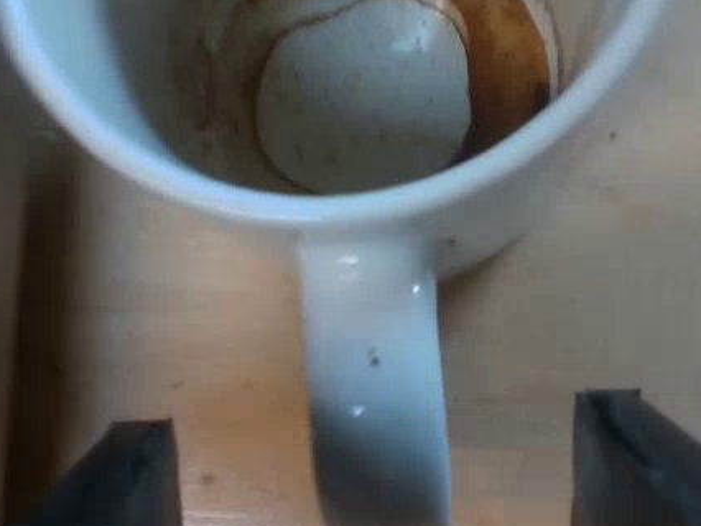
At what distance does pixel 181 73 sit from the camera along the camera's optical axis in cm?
18.3

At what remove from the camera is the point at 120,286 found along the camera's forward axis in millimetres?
206

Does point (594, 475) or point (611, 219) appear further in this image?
point (611, 219)

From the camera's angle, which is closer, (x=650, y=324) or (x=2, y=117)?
(x=2, y=117)

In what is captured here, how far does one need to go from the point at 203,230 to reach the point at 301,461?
0.05 m

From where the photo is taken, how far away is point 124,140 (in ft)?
0.37

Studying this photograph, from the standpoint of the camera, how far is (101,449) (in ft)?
0.36

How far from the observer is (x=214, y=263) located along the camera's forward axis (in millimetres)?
205

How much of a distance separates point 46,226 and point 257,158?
0.150ft

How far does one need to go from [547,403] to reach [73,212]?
0.10m

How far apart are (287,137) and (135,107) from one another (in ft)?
0.22

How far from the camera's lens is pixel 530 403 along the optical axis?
0.20 metres

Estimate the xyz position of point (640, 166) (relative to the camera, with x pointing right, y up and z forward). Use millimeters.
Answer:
(58, 19, 200)

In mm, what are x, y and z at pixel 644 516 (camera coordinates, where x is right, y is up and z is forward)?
(28, -24, 96)

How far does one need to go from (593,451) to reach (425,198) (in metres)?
0.03

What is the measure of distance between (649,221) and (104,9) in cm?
11.4

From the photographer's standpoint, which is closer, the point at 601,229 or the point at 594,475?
the point at 594,475

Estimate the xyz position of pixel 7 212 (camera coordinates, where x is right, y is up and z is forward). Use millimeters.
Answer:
(-60, 9, 178)

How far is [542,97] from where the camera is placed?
0.20m

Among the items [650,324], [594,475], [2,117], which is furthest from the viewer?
[650,324]

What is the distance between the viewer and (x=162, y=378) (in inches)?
7.97

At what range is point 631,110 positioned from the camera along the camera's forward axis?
20.2 centimetres

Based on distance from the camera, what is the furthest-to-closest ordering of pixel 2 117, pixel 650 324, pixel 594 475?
pixel 650 324, pixel 2 117, pixel 594 475
